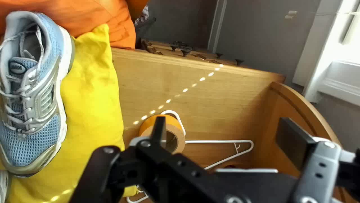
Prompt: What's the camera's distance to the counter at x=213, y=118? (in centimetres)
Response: 59.7 cm

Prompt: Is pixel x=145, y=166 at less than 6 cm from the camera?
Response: No

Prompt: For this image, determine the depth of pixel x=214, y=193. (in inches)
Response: 2.8 in

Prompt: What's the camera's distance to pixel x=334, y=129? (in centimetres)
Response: 53.8 cm

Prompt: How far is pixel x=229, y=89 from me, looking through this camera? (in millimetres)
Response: 576 mm

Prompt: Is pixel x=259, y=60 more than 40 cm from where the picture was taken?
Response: Yes

